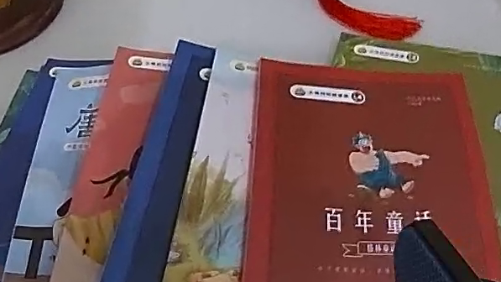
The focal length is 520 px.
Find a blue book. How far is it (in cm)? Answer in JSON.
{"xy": [130, 279], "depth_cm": 28.9}
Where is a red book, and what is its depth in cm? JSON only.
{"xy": [354, 150], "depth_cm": 34.7}
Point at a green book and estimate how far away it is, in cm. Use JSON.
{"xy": [494, 81], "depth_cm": 38.2}
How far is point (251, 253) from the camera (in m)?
0.299
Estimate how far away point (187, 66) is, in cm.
40.5
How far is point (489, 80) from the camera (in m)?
0.385
